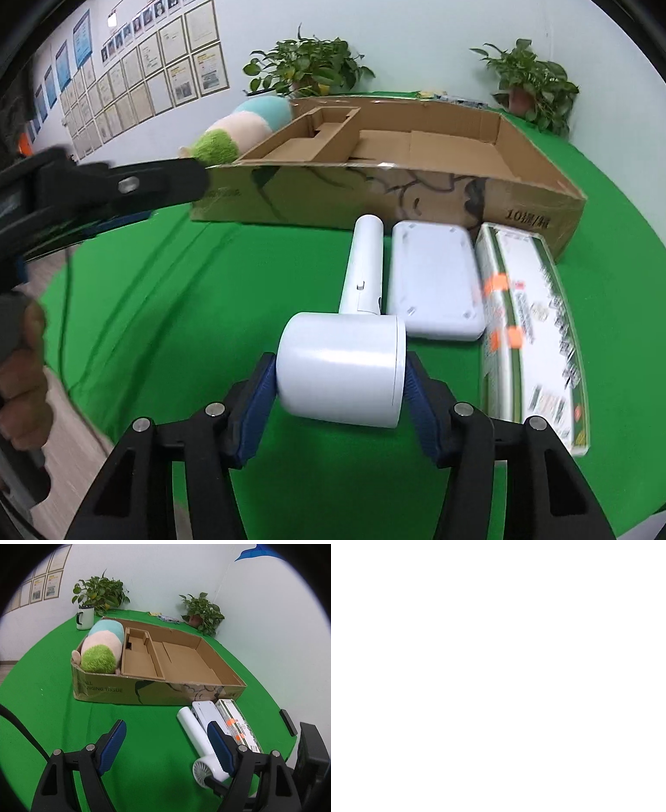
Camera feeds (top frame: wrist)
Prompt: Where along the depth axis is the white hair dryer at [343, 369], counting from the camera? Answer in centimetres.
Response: It's about 10.3 cm away.

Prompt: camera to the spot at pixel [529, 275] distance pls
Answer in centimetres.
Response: 14.5 cm from the camera.

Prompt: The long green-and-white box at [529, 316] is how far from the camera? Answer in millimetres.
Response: The depth is 124 mm.

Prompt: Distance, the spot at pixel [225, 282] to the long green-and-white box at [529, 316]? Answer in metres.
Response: About 0.235 m.

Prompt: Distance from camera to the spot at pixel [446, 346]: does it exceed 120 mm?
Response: yes

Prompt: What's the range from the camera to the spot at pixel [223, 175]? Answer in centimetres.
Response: Roughly 23.6 cm.

